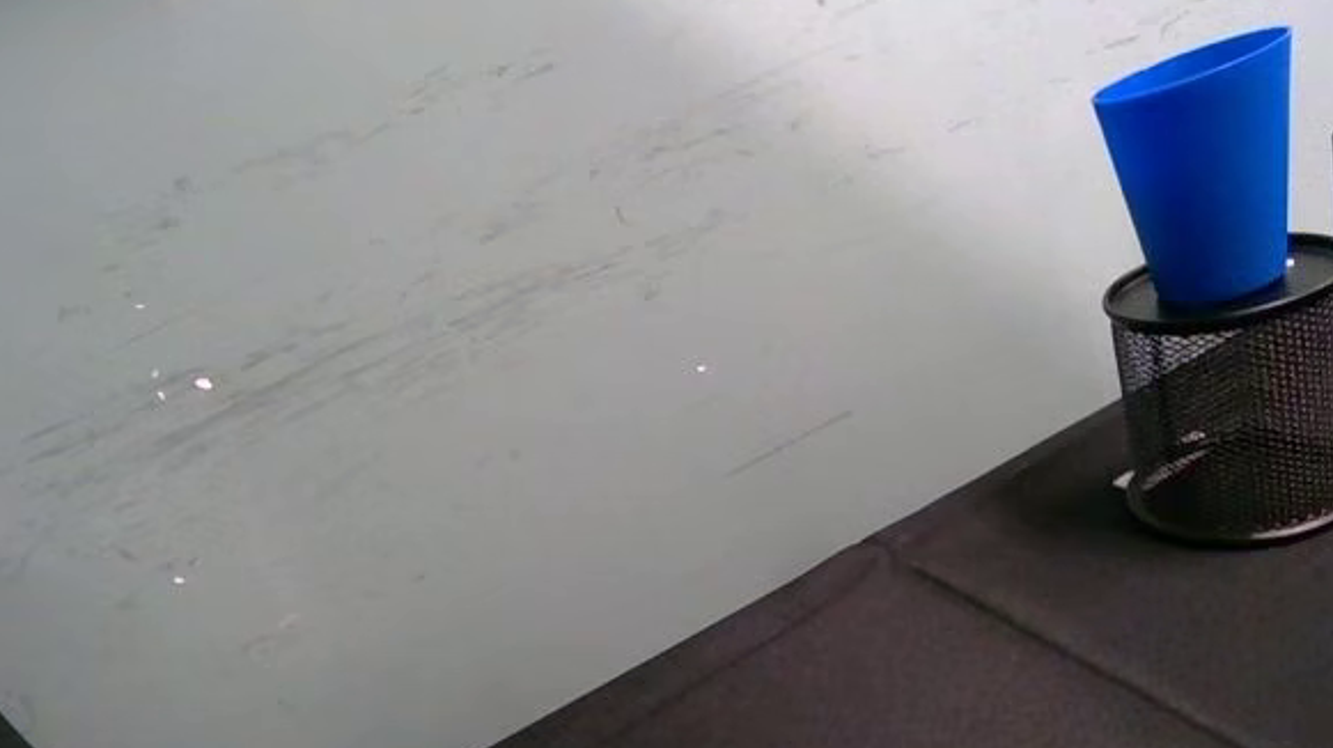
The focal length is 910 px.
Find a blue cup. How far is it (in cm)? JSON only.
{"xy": [1194, 125], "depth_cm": 30.3}
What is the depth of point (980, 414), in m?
0.79
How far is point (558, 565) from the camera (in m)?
0.71
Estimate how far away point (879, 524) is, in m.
0.80
